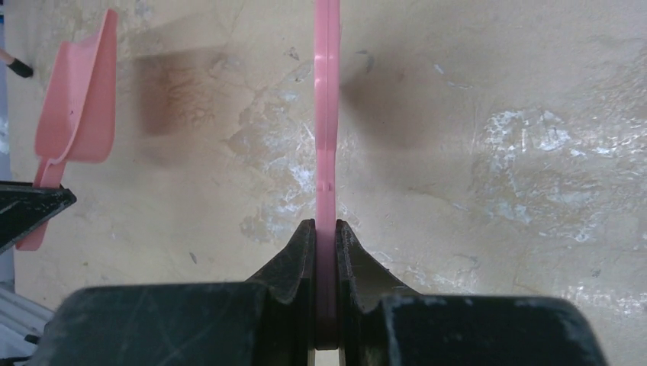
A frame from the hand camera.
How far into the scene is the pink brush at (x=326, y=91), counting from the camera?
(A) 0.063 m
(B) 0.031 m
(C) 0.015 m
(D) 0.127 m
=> (D) 0.127 m
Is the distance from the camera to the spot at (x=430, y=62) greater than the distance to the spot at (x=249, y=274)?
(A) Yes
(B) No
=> (B) No
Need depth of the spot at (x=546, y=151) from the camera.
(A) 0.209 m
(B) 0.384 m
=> (A) 0.209 m
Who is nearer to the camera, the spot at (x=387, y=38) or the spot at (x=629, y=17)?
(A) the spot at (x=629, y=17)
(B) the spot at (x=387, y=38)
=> (A) the spot at (x=629, y=17)
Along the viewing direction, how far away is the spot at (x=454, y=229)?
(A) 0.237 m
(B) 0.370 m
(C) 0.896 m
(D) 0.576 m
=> (A) 0.237 m
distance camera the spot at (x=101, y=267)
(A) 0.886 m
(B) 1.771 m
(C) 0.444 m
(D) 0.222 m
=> (C) 0.444 m
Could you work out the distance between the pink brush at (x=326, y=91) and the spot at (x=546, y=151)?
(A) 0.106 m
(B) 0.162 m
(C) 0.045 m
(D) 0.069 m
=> (B) 0.162 m
